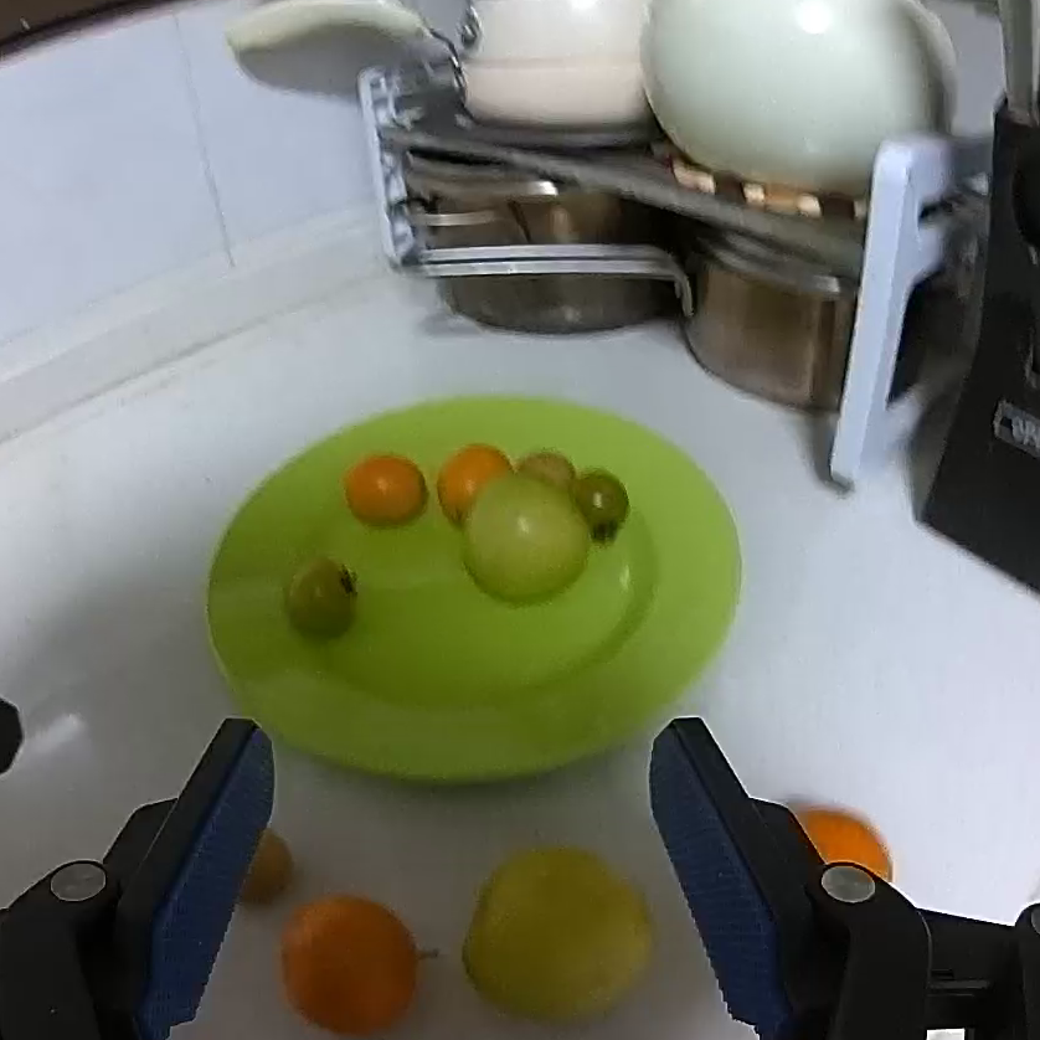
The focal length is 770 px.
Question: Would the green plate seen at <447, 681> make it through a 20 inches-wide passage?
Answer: yes

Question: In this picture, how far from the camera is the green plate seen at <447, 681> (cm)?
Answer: 27.8 centimeters from the camera.

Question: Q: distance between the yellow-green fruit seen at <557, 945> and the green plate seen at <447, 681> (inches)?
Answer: Around 4.9 inches.

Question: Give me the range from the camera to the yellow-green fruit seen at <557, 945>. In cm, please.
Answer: About 16.6 centimeters from the camera.

